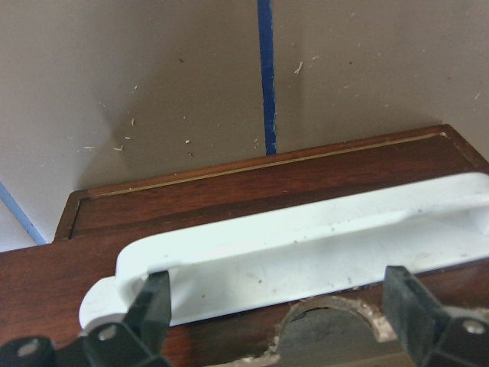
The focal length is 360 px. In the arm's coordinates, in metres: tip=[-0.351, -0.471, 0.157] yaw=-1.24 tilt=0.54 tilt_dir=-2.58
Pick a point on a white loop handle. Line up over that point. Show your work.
White loop handle: at (306, 252)
Spot straight below the gripper: (272, 253)
Error right in the image ≈ 0.016 m
Error up in the image ≈ -0.005 m
Image right, in the arm's axes = (cos(yaw), sin(yaw)) = (cos(-1.24), sin(-1.24)) = (0.325, -0.946)
Image up, in the arm's axes = (-sin(yaw), cos(yaw)) = (0.946, 0.325)
Move = error right × image right + error up × image up = 0.016 × (0.325, -0.946) + (-0.005) × (0.946, 0.325) = (0.000, -0.017) m
New position = tip + move = (-0.351, -0.471) + (0.000, -0.017) = (-0.351, -0.488) m
Length of the move = √(0.000² + (-0.017)²) = 0.017 m
Lined up to begin with (within 0.02 m)? 0.017 < 0.02, so yes
